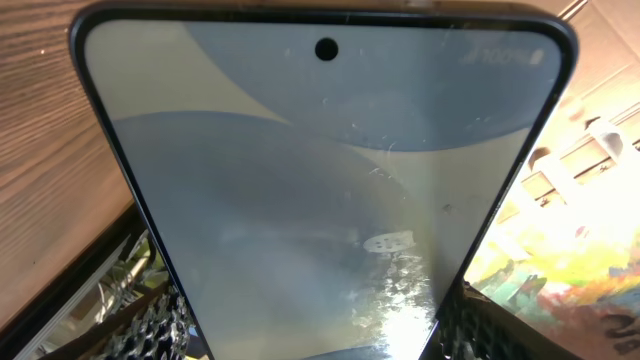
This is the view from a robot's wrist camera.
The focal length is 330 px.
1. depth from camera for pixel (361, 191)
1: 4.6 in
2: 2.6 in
2
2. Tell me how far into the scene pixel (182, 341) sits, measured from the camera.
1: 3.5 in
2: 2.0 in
1
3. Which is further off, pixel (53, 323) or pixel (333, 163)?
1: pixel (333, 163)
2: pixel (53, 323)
2
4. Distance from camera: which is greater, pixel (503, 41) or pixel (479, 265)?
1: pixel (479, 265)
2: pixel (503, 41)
1
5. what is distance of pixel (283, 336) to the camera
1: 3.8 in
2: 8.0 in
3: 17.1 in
1
